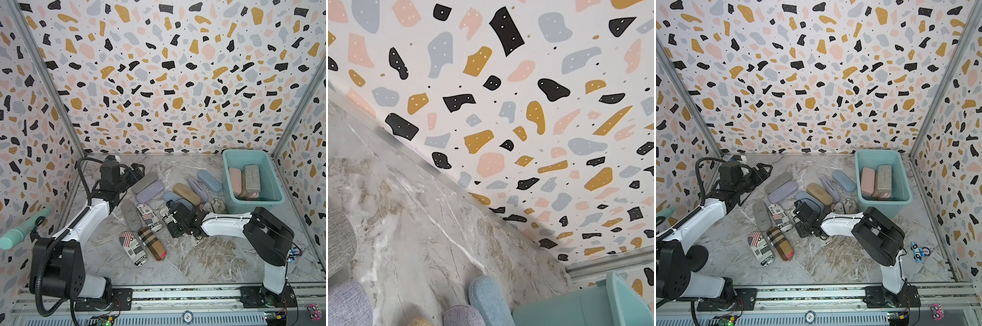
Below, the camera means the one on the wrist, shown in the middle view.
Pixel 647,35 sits 42.1 cm from the camera.
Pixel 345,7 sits 33.3 cm from the camera.
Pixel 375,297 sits 30.2 cm from the camera.
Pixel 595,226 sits 74.0 cm from the camera.
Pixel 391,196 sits 39.1 cm from the camera.
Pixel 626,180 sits 62.6 cm from the camera.
